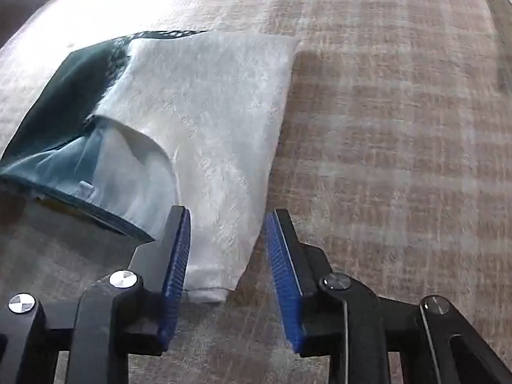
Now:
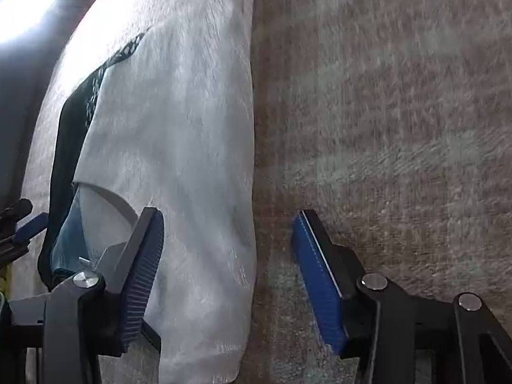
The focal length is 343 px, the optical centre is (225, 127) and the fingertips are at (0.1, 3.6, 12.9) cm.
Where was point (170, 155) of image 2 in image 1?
[207, 129]
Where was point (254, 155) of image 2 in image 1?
[276, 149]
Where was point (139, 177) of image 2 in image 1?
[171, 132]
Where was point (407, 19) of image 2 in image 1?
[390, 109]
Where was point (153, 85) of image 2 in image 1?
[197, 75]
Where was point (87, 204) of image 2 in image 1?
[109, 138]
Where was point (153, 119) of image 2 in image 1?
[193, 99]
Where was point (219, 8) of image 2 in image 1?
[275, 54]
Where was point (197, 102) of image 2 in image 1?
[241, 105]
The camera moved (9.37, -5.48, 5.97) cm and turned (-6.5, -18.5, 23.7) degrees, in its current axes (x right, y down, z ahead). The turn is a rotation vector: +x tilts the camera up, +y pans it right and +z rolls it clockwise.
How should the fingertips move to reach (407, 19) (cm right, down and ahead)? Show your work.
Same point in image 1: (390, 109)
Lens distortion: noticeable, but triangulation still works here
Without the rotation = (390, 109) rotated by (6.5, 18.5, -23.7) degrees = (523, -49)
Shift in x = 523 - 407 = 116 px
Pixels from centre = 523 - 225 = 298 px
Depth = (focal length * move right - pixels from centre * move ahead) / shift = (343 * 9.37 - 298 * 5.97) / 116 = (3213.91 - 1779.06) / 116 = 1434.85 / 116 = 12.4 cm
Right of the camera ~ 7.7 cm
Down from the camera ~ -4.5 cm
From the fingertips = (right, down, depth) - fingertips = (7.7, -4.5, 12.4) - (0.1, 3.6, 12.9) = (7.6, -8.1, -0.5) cm
Between the fingers? no
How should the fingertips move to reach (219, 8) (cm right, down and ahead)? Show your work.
Same point in image 1: (275, 54)
Lens distortion: small
Without the rotation = (275, 54) rotated by (6.5, 18.5, -23.7) degrees = (350, -36)
Shift in x = 350 - 219 = 131 px
Pixels from centre = 350 - 225 = 125 px
Depth = (focal length * move right - pixels from centre * move ahead) / shift = (343 * 9.37 - 125 * 5.97) / 131 = (3213.91 - 746.25) / 131 = 2467.66 / 131 = 18.8 cm
Right of the camera ~ -0.4 cm
Down from the camera ~ -6.8 cm
From the fingertips = (right, down, depth) - fingertips = (-0.4, -6.8, 18.8) - (0.1, 3.6, 12.9) = (-0.5, -10.4, 5.9) cm
Between the fingers? no
